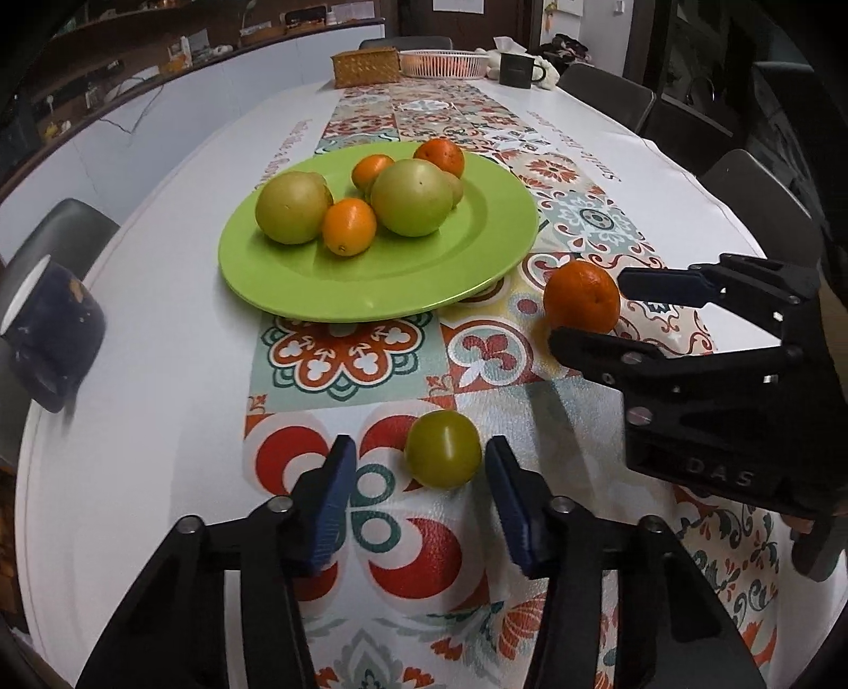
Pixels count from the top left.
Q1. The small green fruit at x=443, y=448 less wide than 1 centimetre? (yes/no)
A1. no

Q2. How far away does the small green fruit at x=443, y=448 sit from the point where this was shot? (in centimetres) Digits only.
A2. 10.8

